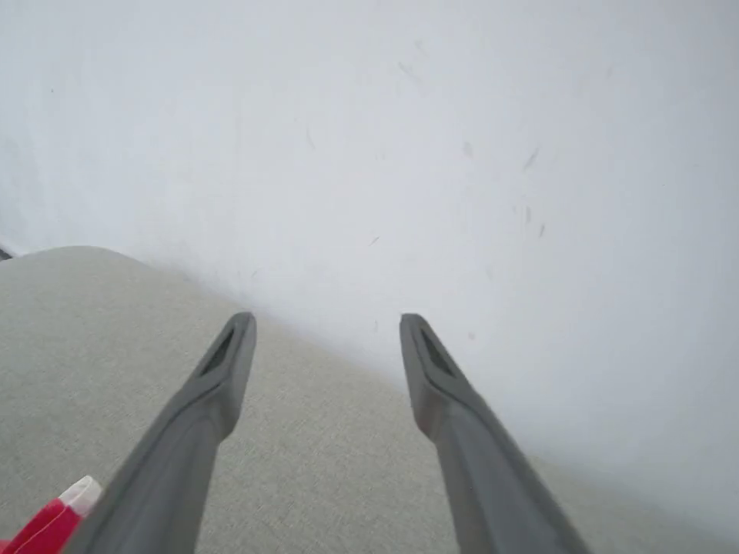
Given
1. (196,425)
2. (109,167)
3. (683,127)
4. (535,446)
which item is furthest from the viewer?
(109,167)

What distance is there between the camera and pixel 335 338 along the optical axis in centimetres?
59.0

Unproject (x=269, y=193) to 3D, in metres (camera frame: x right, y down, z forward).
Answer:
(-0.145, -0.120, 0.534)

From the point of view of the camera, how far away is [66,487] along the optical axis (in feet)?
0.804

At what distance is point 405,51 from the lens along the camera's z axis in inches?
15.72

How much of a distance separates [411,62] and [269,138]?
0.207 m

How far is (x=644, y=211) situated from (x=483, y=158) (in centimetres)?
15.4

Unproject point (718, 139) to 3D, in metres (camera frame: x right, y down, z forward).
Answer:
(0.289, -0.114, 0.331)

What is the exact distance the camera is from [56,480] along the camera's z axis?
9.72 inches

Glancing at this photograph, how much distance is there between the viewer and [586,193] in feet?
1.262

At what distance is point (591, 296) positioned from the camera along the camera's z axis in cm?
41.7

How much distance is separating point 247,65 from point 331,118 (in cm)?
13.9

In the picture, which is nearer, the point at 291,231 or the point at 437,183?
the point at 437,183

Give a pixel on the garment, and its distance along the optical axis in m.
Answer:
[41,527], 0.184 m

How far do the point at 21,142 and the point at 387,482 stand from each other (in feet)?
3.359

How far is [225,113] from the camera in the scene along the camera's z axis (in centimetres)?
50.9

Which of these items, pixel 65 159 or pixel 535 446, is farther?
pixel 65 159

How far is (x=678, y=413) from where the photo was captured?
426 mm
